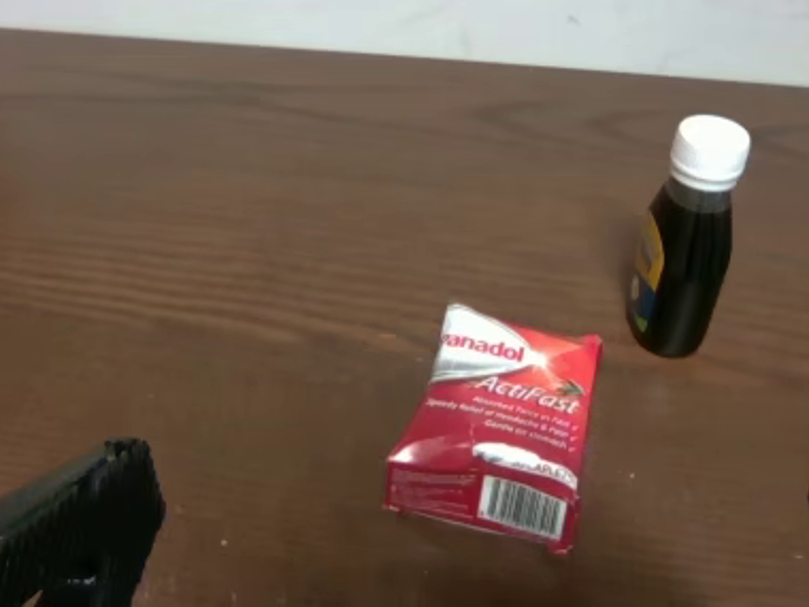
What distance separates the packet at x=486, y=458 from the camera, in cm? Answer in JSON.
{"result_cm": 24.2}
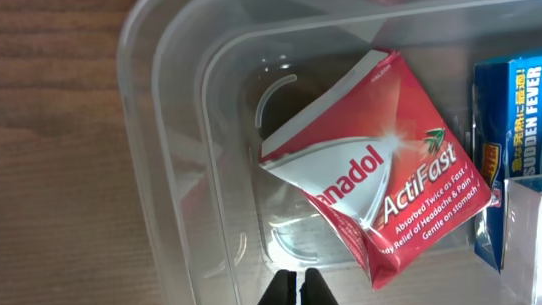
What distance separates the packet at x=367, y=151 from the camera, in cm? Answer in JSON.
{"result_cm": 12.3}
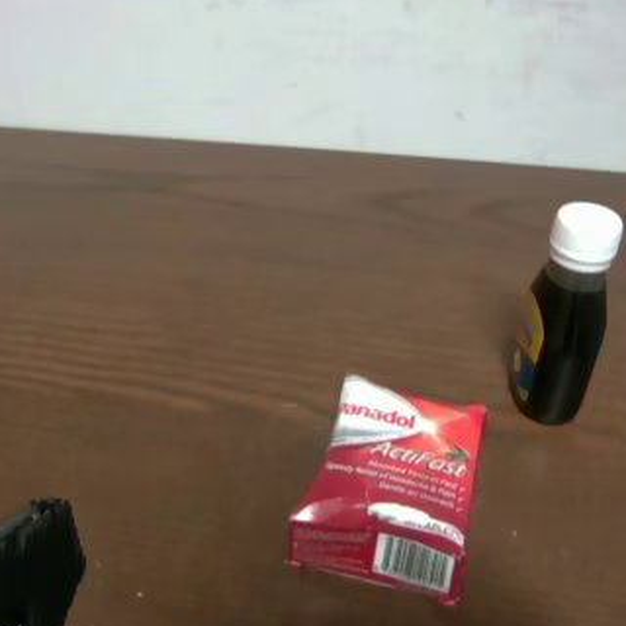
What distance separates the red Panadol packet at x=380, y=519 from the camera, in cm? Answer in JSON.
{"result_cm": 24.1}
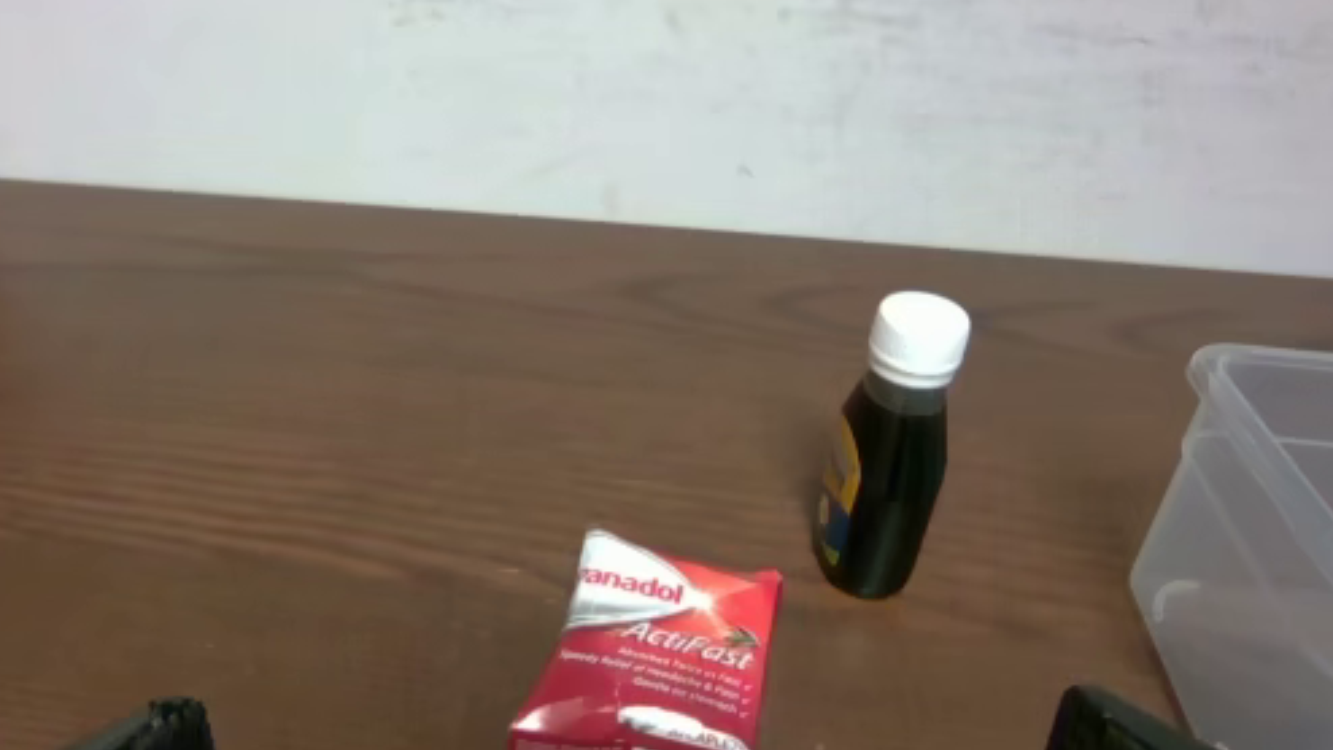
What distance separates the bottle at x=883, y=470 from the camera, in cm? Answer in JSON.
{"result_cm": 29.2}
